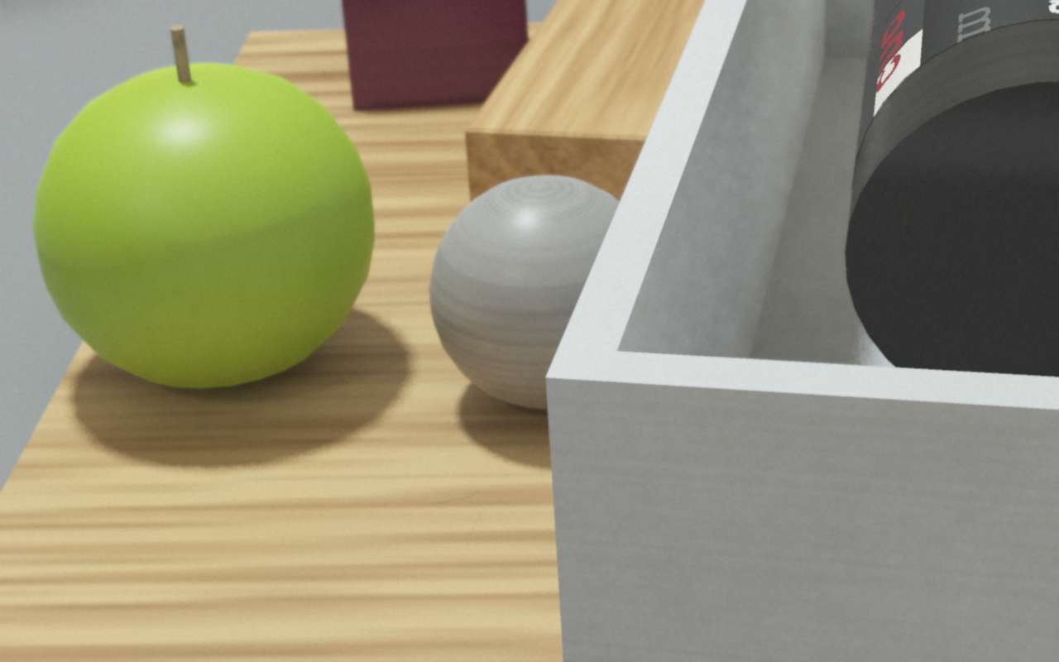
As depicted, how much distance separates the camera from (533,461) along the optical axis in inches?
13.58

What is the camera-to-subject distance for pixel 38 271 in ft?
1.401

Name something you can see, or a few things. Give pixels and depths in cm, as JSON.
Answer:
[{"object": "ball", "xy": [516, 280], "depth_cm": 33.5}]

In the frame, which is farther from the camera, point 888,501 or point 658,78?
point 658,78

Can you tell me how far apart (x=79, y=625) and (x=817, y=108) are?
23.9cm

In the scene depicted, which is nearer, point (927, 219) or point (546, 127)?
point (927, 219)

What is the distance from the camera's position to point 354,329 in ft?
1.288

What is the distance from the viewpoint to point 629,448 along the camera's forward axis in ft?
0.731

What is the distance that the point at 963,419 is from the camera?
21.1 centimetres

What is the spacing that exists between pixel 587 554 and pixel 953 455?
4.5 cm

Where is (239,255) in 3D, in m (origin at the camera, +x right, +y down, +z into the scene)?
(-0.051, -0.013, 0.341)

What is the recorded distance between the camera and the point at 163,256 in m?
0.339

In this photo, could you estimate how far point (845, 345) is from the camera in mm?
369

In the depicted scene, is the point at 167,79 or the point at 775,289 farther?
the point at 775,289

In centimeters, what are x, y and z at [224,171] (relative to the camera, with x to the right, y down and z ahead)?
(-5.4, -2.8, 34.0)

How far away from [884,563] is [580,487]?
3.6cm

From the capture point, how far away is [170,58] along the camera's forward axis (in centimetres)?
54.2

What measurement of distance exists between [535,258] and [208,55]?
236 millimetres
